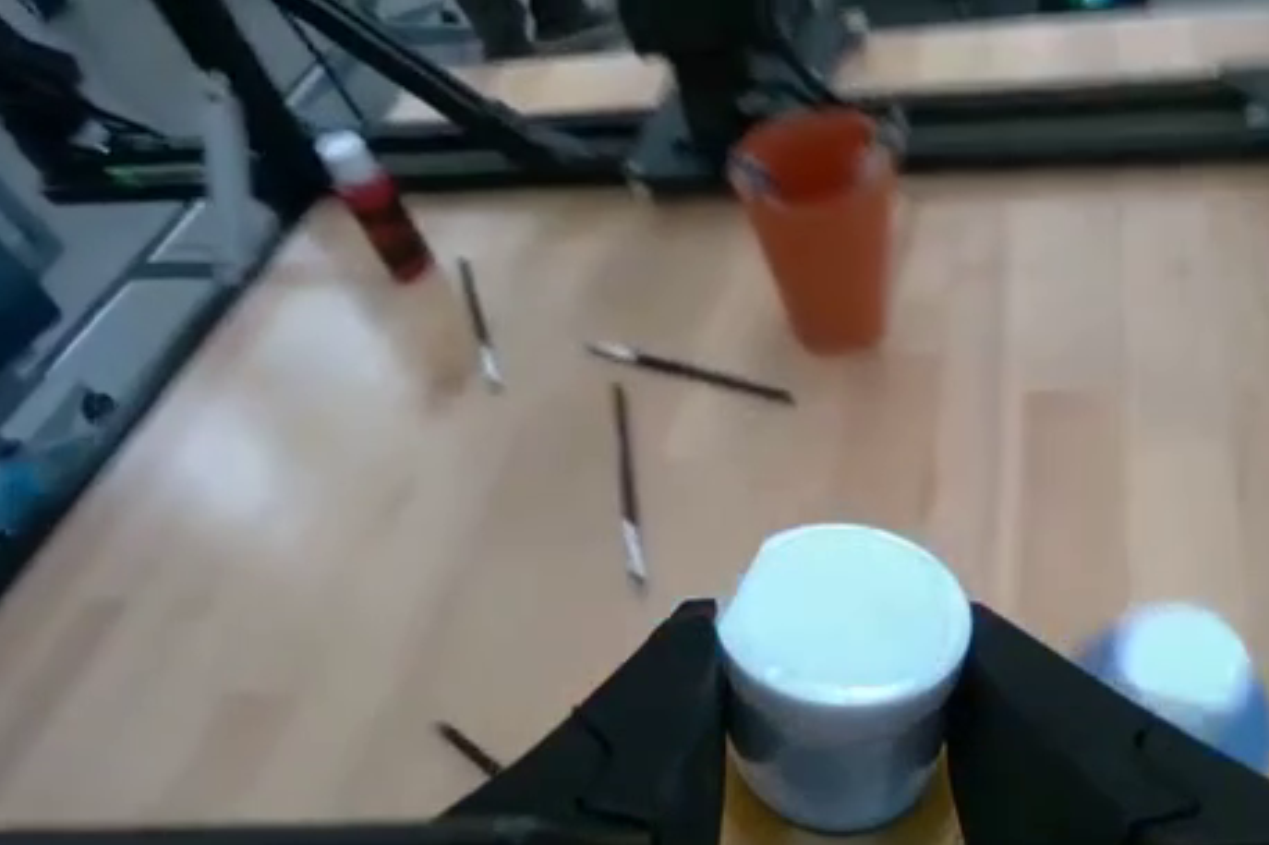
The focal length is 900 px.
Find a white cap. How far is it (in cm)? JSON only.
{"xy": [843, 624], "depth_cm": 9.4}
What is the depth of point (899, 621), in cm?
9.4
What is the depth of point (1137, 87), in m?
0.577
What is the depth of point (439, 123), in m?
0.725
